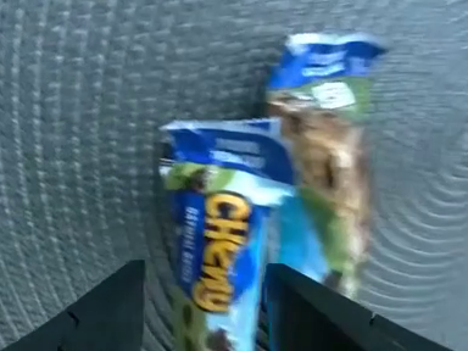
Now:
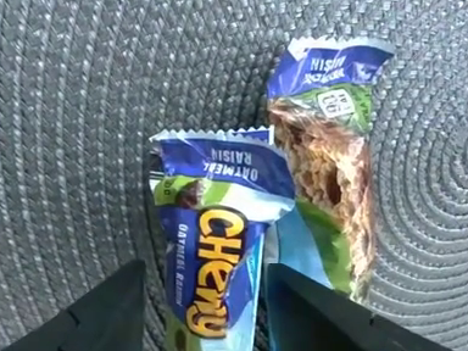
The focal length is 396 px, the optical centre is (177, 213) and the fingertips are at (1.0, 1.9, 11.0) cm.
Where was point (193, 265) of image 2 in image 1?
[201, 245]
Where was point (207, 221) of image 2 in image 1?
[214, 204]
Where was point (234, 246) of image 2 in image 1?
[239, 228]
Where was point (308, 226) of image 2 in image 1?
[308, 210]
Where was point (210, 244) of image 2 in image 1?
[216, 225]
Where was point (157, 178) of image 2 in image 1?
[167, 165]
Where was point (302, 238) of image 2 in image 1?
[303, 222]
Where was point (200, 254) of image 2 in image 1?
[207, 234]
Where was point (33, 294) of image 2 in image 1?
[50, 273]
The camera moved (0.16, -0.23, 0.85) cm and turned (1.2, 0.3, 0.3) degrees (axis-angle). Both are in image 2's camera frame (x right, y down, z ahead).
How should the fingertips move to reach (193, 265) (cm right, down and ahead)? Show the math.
Match in image 1: (201, 245)
Lens distortion: small
With the camera's turn undone = (201, 245) rotated by (-1.2, -0.3, -0.3) degrees = (199, 253)
Disparity in y = 253 - 265 = -12 px
Pixels from centre = 253 - 213 = 40 px
Depth = (focal length * move down - pixels from centre * move ahead) / disparity = (396 * (-0.23) - 40 * 0.85) / (-12) = (-91.08 - 34) / (-12) = -125.08 / (-12) = 10.4 cm
Right of the camera = (x - centre x) * depth / focal length = (193 - 177) * 10.4 / 396 = 0.4 cm
Down from the camera = (y - centre y) * depth / focal length = (265 - 213) * 10.4 / 396 = 1.4 cm
From the fingertips = (right, down, depth) - fingertips = (0.4, 1.4, 10.4) - (1.0, 1.9, 11.0) = (-0.6, -0.5, -0.6) cm
Between the fingers? yes
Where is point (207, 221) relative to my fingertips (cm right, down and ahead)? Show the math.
Match in image 1: (214, 204)
Lens distortion: small
With the camera's turn undone = (214, 204) rotated by (-1.2, -0.3, -0.3) degrees = (212, 212)
Disparity in y = 212 - 221 = -9 px, too small to triangulate
Estimated depth ~ 9.1 cm
Right of the camera = (x - centre x) * depth / focal length = (207 - 177) * 9.1 / 396 = 0.7 cm
Down from the camera = (y - centre y) * depth / focal length = (221 - 213) * 9.1 / 396 = 0.2 cm
From the fingertips = (right, down, depth) - fingertips = (0.7, 0.2, 9.1) - (1.0, 1.9, 11.0) = (-0.3, -1.7, -1.9) cm
Between the fingers? no
